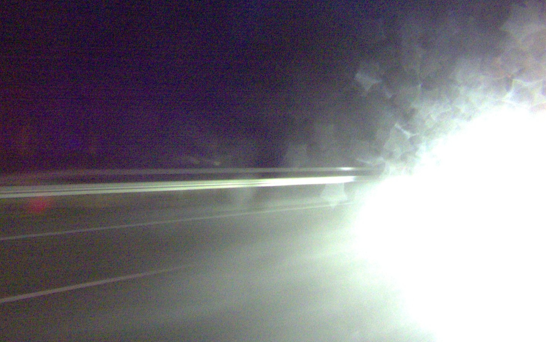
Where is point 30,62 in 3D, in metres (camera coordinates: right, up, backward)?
(-13.71, 5.91, -21.99)

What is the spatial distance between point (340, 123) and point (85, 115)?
71.2 ft

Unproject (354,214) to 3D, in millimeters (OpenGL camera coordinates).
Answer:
(2236, -1149, -10324)

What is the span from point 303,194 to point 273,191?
53.2 inches

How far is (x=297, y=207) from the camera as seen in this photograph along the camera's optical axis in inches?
462

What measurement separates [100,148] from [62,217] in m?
14.1

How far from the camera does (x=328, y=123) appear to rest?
3925cm

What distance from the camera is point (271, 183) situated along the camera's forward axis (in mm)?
15404

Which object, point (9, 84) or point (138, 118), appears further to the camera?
point (138, 118)

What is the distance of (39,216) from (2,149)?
1305cm

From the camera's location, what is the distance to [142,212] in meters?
10.8

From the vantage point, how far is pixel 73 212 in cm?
1123

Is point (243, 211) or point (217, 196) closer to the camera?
point (243, 211)

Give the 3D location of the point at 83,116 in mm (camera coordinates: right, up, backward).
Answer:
(-14245, 3945, -29215)

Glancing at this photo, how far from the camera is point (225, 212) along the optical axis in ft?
35.0

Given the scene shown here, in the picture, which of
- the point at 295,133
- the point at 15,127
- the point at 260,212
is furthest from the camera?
the point at 295,133

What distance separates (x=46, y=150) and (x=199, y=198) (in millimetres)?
13404

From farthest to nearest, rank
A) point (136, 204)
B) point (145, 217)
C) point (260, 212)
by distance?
point (136, 204)
point (260, 212)
point (145, 217)

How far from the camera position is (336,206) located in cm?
1208

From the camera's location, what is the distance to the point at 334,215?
1021 centimetres

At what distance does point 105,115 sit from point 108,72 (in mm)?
2989

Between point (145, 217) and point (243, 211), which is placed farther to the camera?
point (243, 211)

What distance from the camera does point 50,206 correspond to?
11.2 meters
